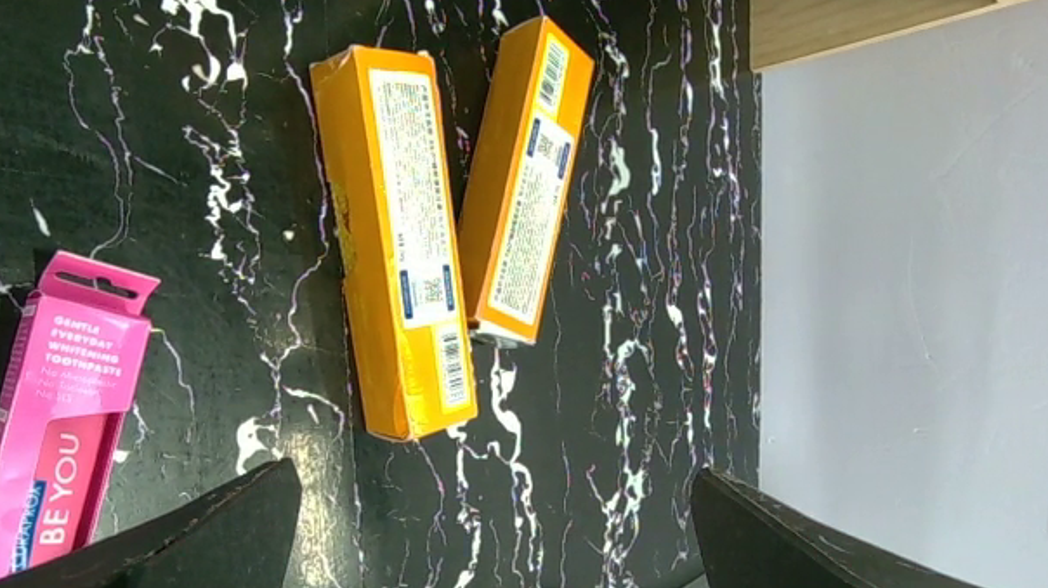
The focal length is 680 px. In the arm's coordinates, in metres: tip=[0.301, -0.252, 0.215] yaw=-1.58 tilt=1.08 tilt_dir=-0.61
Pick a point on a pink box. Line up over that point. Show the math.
Pink box: at (66, 394)
Going straight down, the gripper lands at: (154, 420)
Offset right in the picture ~ -0.040 m
Offset up in the picture ~ 0.014 m
Picture right, in the arm's axes = (cos(yaw), sin(yaw)) = (cos(-1.58), sin(-1.58)) = (-0.009, -1.000)
Picture up, in the arm's axes = (-sin(yaw), cos(yaw)) = (1.000, -0.009)
Move = offset right * picture right + offset up * picture up = -0.040 * (-0.009, -1.000) + 0.014 * (1.000, -0.009) = (0.014, 0.040) m
Target = tip + move = (0.301, -0.252) + (0.014, 0.040) = (0.315, -0.212) m
Length of the move = sqrt(0.014**2 + 0.040**2) = 0.042 m
Lined up to begin with (within 0.02 m)? 0.042 >= 0.02, so no
